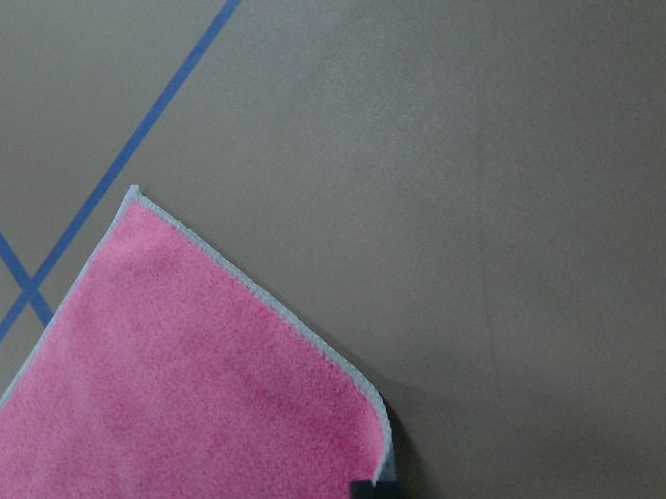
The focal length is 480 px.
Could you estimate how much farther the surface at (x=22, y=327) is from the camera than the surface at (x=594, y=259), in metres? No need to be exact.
0.13m.
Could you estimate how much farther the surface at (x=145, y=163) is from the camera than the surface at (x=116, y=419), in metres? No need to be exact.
0.04m.
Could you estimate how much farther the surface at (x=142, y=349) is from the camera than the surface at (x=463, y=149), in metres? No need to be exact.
0.04m.
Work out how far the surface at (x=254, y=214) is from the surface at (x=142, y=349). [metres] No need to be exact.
0.09m.
